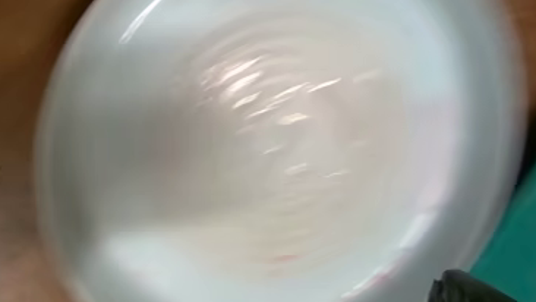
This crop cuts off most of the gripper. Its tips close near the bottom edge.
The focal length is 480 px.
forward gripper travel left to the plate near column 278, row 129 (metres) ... 0.09
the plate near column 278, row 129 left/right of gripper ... right
